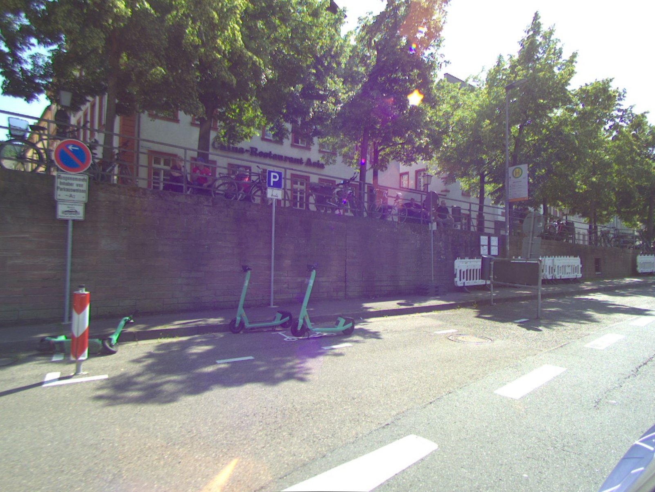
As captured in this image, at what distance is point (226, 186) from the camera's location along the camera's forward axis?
9775mm

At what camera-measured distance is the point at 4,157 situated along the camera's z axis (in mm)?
7230

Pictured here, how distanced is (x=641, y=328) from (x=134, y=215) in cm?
1007

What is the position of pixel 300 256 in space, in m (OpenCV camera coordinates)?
(-0.68, 0.26, 10.21)

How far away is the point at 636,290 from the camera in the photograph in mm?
15059

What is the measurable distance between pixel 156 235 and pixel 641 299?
13.9 metres

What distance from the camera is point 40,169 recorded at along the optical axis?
25.9 feet

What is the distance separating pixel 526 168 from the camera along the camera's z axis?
17520 millimetres

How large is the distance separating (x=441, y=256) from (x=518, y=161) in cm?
702

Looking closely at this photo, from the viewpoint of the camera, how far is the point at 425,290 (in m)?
12.2

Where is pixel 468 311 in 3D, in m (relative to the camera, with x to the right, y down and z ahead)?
(3.38, 1.51, 9.78)

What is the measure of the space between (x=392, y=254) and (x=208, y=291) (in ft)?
18.1

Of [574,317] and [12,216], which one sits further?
[574,317]

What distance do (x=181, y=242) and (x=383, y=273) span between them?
18.8ft

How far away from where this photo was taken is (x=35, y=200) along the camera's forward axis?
23.5ft

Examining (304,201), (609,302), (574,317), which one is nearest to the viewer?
(574,317)

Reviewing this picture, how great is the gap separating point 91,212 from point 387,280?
25.1 ft

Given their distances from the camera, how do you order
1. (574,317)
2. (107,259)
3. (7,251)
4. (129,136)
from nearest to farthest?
(7,251)
(107,259)
(129,136)
(574,317)

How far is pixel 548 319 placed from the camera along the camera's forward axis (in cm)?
877

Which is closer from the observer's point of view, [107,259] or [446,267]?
[107,259]

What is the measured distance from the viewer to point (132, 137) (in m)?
8.42

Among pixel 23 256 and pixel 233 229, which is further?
pixel 233 229

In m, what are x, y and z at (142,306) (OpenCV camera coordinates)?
(-3.70, 1.16, 8.08)
